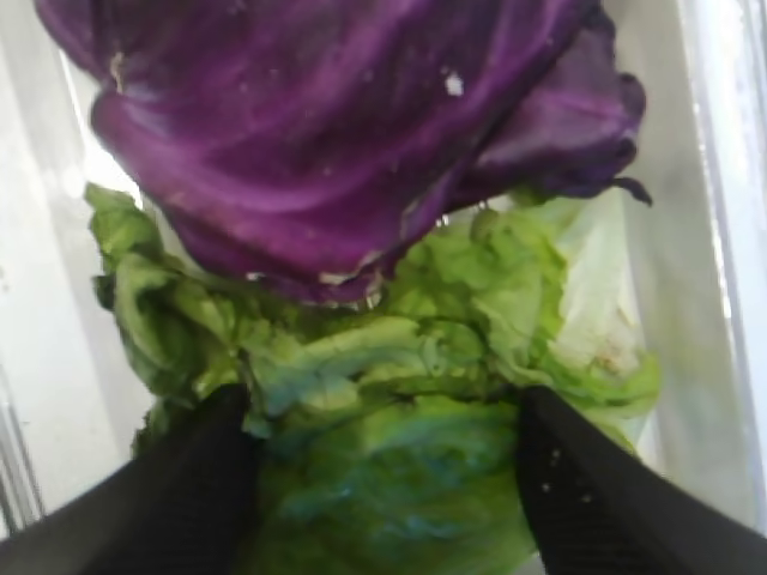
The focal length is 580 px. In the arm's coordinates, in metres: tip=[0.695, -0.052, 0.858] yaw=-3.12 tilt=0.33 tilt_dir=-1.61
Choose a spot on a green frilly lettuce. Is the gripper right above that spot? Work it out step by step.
Green frilly lettuce: pixel (479, 301)
Spot straight below the gripper: (385, 431)
Gap right in the image ~ 0.017 m
Gap up in the image ~ 0.027 m
Image right, in the arm's axes = (cos(yaw), sin(yaw)) = (cos(-3.12), sin(-3.12)) = (-1.000, -0.022)
Image up, in the arm's axes = (-sin(yaw), cos(yaw)) = (0.022, -1.000)
Move = gap right * image right + gap up * image up = 0.017 * (-1.000, -0.022) + 0.027 * (0.022, -1.000) = (-0.016, -0.027) m
Target = tip + move = (0.695, -0.052) + (-0.016, -0.027) = (0.679, -0.079) m
Distance to move = sqrt((-0.016)**2 + (-0.027)**2) = 0.031 m
Lined up (within 0.02 m)? 0.031 >= 0.02, so no
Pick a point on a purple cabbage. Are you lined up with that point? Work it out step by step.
Purple cabbage: pixel (337, 120)
Spot straight below the gripper: (385, 431)
Gap right in the image ~ -0.010 m
Gap up in the image ~ 0.058 m
Image right, in the arm's axes = (cos(yaw), sin(yaw)) = (cos(-3.12), sin(-3.12)) = (-1.000, -0.022)
Image up, in the arm's axes = (-sin(yaw), cos(yaw)) = (0.022, -1.000)
Move = gap right * image right + gap up * image up = -0.010 * (-1.000, -0.022) + 0.058 * (0.022, -1.000) = (0.011, -0.058) m
Target = tip + move = (0.695, -0.052) + (0.011, -0.058) = (0.706, -0.110) m
Distance to move = sqrt(0.011**2 + (-0.058)**2) = 0.059 m
Lined up (within 0.02 m)? 0.059 >= 0.02, so no
